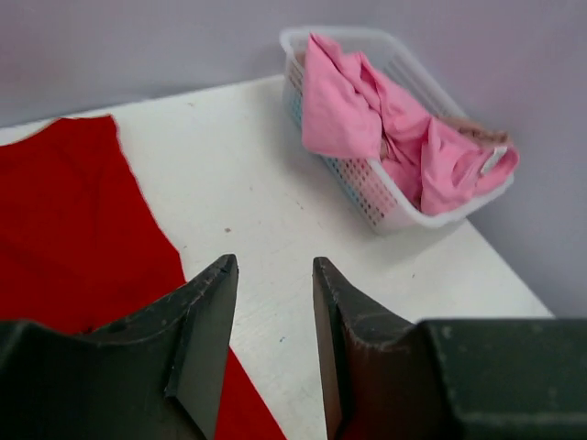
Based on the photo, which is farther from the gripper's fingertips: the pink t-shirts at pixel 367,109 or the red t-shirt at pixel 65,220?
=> pink t-shirts
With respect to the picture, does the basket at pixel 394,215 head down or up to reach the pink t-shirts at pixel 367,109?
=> up
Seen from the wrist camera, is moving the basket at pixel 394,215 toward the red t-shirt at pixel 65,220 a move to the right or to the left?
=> left
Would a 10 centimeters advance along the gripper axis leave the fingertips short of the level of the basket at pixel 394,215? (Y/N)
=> Y
